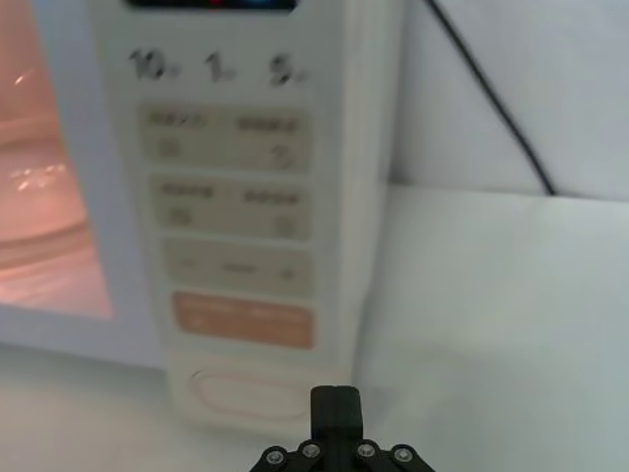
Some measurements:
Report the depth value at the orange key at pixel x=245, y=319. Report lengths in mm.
~209 mm
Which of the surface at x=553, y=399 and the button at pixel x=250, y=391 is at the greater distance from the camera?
the surface at x=553, y=399
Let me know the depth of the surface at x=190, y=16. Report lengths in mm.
~147 mm
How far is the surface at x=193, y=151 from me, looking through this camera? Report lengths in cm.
~17.1 cm
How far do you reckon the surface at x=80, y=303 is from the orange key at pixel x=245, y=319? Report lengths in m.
~0.096 m
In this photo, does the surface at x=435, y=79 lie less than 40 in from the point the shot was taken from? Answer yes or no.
yes
